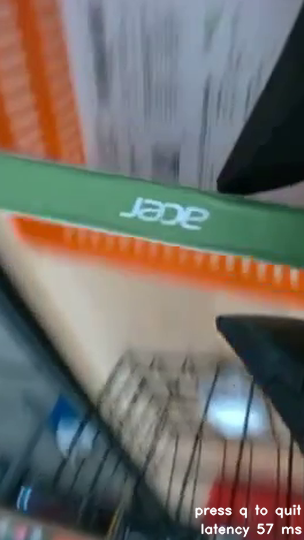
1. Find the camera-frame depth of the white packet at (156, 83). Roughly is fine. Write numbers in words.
Six inches
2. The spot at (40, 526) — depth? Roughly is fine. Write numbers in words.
Eighty-seven inches
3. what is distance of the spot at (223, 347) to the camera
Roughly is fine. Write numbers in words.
Eleven inches
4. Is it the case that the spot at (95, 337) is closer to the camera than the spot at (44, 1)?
No
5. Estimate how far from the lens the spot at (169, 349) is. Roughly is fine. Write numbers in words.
Twelve inches
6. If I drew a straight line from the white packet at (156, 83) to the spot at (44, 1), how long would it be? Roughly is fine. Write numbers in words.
Two inches
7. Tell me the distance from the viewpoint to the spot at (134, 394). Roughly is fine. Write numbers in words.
Fourteen inches
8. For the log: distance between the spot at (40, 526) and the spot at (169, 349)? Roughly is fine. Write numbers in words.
Ninety-nine inches
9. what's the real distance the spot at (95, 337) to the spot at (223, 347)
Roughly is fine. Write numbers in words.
Four inches
